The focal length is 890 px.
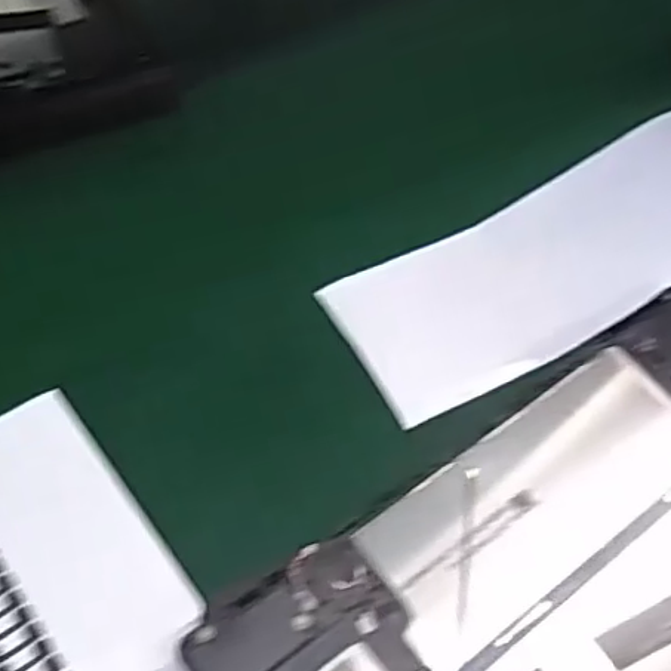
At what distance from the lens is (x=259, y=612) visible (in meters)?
0.282

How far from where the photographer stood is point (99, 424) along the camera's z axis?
34.2cm

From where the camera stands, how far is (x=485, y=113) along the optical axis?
93.4 cm

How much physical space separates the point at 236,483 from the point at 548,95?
669mm

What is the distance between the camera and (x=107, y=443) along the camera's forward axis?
338mm

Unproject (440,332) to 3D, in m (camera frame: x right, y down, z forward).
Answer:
(0.044, 0.000, 0.370)

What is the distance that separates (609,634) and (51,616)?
7.45 inches

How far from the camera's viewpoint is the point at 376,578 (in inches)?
11.40

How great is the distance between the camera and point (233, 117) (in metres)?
0.516

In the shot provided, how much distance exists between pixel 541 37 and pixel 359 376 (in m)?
0.621

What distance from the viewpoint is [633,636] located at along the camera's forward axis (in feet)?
0.926

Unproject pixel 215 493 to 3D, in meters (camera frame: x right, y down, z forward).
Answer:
(-0.045, 0.061, 0.330)

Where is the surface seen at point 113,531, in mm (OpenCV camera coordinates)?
(-81, 72, 321)

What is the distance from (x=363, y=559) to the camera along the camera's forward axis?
29.2 centimetres

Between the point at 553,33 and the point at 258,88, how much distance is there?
17.75 inches

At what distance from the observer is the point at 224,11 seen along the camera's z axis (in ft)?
3.207
